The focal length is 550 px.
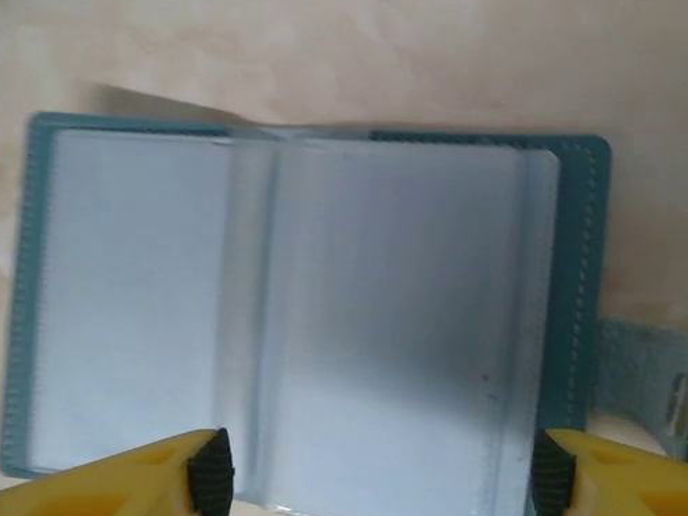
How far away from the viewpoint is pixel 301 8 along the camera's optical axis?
0.15 meters

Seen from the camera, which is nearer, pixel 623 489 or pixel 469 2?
pixel 623 489

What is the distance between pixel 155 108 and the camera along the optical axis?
6.61 inches

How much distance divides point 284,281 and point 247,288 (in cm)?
1.1

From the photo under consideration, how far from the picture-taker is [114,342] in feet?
0.52

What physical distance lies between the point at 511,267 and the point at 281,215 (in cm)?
5.9

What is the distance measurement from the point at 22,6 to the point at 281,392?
0.16 metres

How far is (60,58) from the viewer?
0.18 m

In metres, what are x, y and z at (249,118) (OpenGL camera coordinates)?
(-0.027, 0.040, -0.156)

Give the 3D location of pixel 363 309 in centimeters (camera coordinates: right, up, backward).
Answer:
(0.5, -1.3, -13.4)

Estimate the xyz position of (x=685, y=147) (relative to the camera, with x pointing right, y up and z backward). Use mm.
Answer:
(76, 25, -116)

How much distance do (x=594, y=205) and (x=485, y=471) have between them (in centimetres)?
6.5

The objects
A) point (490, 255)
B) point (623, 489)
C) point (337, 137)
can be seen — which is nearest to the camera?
point (623, 489)

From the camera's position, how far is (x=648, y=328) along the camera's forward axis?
118mm

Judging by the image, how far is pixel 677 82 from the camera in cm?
11.6

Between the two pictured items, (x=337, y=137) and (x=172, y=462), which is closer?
(x=172, y=462)

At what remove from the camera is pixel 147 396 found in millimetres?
154

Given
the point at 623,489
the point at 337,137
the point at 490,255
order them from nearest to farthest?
the point at 623,489 → the point at 490,255 → the point at 337,137

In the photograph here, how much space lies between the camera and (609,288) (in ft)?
0.40

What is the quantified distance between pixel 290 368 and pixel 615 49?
110mm

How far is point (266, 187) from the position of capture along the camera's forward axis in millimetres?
144

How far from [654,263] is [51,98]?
18.6 centimetres
